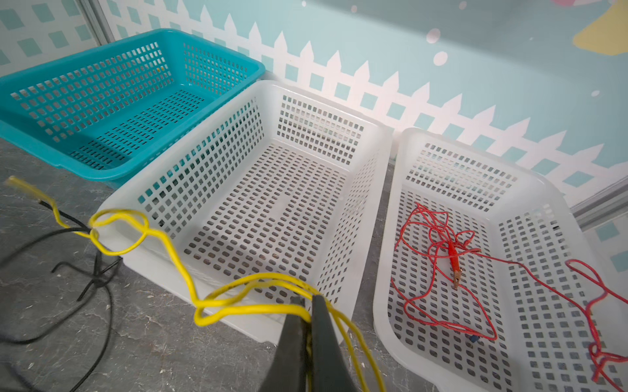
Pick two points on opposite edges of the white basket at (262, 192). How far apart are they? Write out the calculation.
Physical size ~ 27.0 cm
Opposite edges: (145, 167), (374, 221)
Size in the image = sqrt((374 - 145)**2 + (221 - 167)**2) = 235 px
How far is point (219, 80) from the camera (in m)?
0.498
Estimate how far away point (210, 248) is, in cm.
30.8
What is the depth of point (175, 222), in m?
0.295
